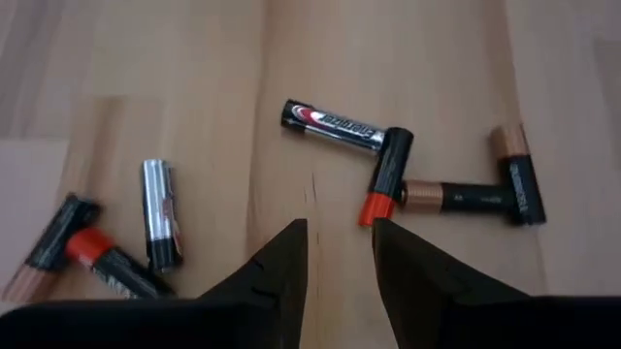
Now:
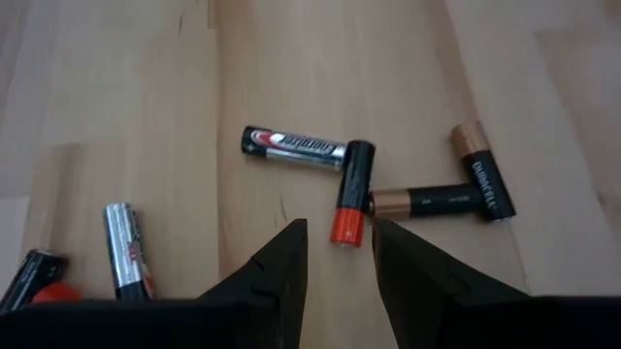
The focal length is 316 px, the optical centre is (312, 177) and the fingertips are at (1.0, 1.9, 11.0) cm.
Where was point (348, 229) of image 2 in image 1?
[377, 214]
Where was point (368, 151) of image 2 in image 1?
[406, 140]
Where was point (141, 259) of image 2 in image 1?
[173, 216]
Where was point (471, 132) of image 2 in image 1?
[511, 134]
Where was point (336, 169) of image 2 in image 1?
[372, 153]
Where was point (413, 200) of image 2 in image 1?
[446, 194]
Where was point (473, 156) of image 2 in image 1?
[510, 159]
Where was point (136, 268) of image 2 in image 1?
[168, 224]
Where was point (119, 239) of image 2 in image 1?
[154, 195]
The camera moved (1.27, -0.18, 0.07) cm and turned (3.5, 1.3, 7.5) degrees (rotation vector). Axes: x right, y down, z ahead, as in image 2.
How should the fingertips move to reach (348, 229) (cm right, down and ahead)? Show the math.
Match in image 1: (377, 214)
Lens distortion: small
Without the rotation = (377, 214) rotated by (-3.5, -1.3, -7.5) degrees = (376, 225)
Disparity in x = 376 - 348 = 28 px
Pixels from centre = 376 - 312 = 64 px
Depth = (focal length * move right - pixels from centre * move ahead) / disparity = (316 * 1.27 - 64 * 0.07) / 28 = (401.32 - 4.48) / 28 = 396.84 / 28 = 14.2 cm
Right of the camera = (x - centre x) * depth / focal length = (348 - 312) * 14.2 / 316 = 1.6 cm
Down from the camera = (y - centre y) * depth / focal length = (229 - 177) * 14.2 / 316 = 2.3 cm
From the fingertips = (right, down, depth) - fingertips = (1.6, 2.3, 14.2) - (1.0, 1.9, 11.0) = (0.6, 0.4, 3.2) cm
Between the fingers? no
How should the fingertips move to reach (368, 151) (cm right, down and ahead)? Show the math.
Match in image 1: (406, 140)
Lens distortion: small
Without the rotation = (406, 140) rotated by (-3.5, -1.3, -7.5) degrees = (393, 148)
Disparity in x = 393 - 368 = 25 px
Pixels from centre = 393 - 312 = 81 px
Depth = (focal length * move right - pixels from centre * move ahead) / disparity = (316 * 1.27 - 81 * 0.07) / 25 = (401.32 - 5.67) / 25 = 395.65 / 25 = 15.8 cm
Right of the camera = (x - centre x) * depth / focal length = (368 - 312) * 15.8 / 316 = 2.8 cm
Down from the camera = (y - centre y) * depth / focal length = (151 - 177) * 15.8 / 316 = -1.3 cm
From the fingertips = (right, down, depth) - fingertips = (2.8, -1.3, 15.8) - (1.0, 1.9, 11.0) = (1.8, -3.2, 4.8) cm
Between the fingers? no
